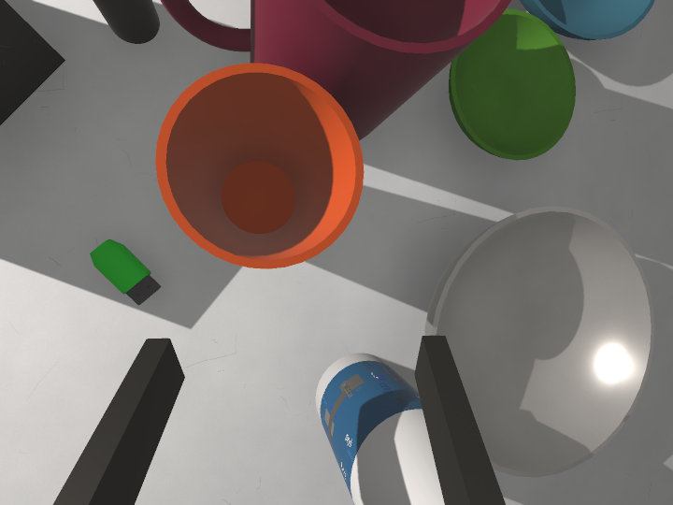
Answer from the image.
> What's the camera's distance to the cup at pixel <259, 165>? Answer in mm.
The cup at pixel <259, 165> sits about 199 mm away.
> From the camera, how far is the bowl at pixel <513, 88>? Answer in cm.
Roughly 23.8 cm from the viewpoint.
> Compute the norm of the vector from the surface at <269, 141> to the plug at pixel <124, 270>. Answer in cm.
Roughly 9.9 cm in a straight line.
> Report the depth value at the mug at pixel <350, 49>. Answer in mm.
Looks like 106 mm.
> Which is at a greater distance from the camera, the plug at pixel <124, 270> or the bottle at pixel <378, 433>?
The plug sits farther back.
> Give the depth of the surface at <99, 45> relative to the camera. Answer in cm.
About 18.1 cm from the camera.
